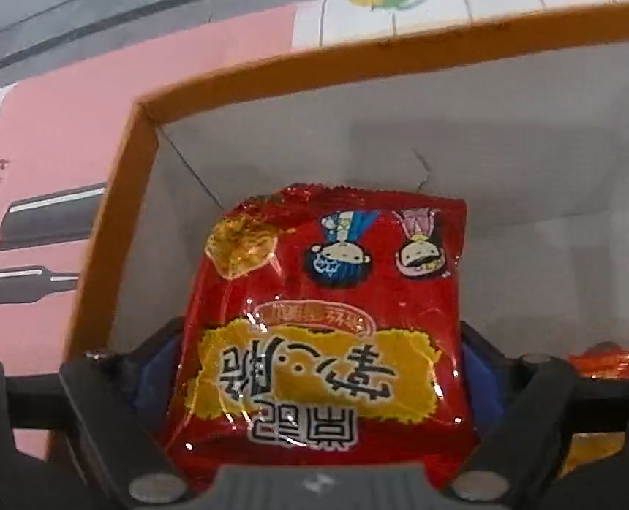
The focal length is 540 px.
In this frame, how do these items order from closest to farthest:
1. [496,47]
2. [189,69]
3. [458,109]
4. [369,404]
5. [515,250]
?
[369,404]
[496,47]
[458,109]
[515,250]
[189,69]

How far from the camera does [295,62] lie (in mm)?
157

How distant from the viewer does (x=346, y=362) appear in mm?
115

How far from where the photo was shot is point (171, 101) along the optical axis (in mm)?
169

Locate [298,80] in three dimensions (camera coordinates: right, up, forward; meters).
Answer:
(-0.005, 0.053, 0.162)

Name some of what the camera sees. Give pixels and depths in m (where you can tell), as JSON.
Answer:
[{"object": "orange wrapper", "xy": [615, 359]}, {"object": "puffy red snack bag", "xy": [330, 322], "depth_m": 0.122}]

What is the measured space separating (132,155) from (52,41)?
1.52m

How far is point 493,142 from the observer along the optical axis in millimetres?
183

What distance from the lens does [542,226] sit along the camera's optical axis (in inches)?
8.89

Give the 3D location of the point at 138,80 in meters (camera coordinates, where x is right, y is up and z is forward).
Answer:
(-0.132, 0.128, 0.382)

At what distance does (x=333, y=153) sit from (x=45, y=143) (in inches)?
11.35

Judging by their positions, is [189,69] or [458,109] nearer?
[458,109]

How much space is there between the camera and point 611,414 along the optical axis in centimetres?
8.1

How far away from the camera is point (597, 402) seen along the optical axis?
0.08 metres

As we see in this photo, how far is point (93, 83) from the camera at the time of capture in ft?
1.31

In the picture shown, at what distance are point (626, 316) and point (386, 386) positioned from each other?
0.14m

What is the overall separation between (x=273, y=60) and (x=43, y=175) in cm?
27.0

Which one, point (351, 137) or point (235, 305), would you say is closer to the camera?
point (235, 305)
